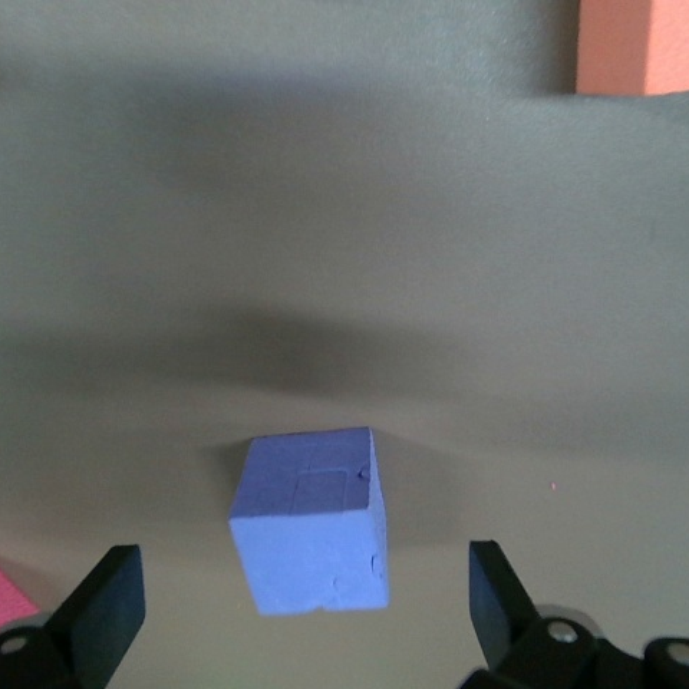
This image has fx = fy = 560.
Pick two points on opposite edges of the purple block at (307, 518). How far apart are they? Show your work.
Actual size ~ 7.8 cm
Endpoints: (302, 434), (314, 609)
Apparent size = sqrt((314 - 302)**2 + (609 - 434)**2) = 175 px
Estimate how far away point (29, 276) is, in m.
0.248
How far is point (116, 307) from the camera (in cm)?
25.2
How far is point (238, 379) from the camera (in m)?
0.265
